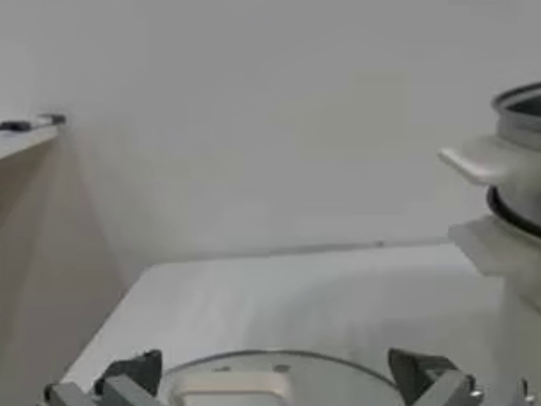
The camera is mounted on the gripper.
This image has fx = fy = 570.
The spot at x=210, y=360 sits 524 mm from the camera.
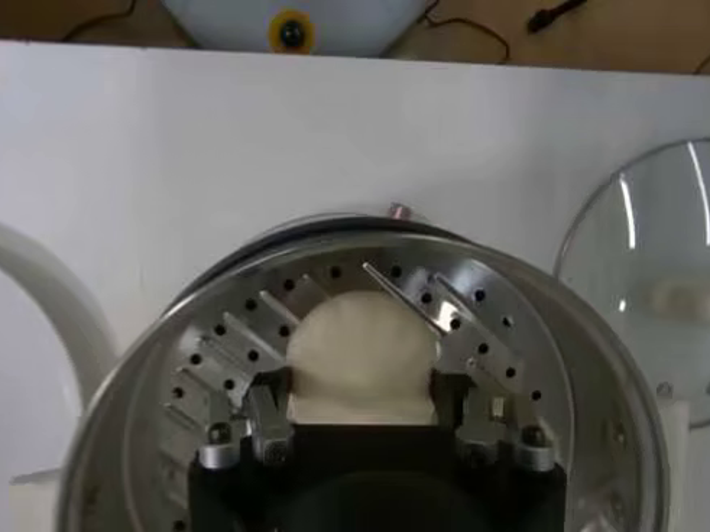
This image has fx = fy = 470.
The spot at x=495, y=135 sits 427 mm from the camera.
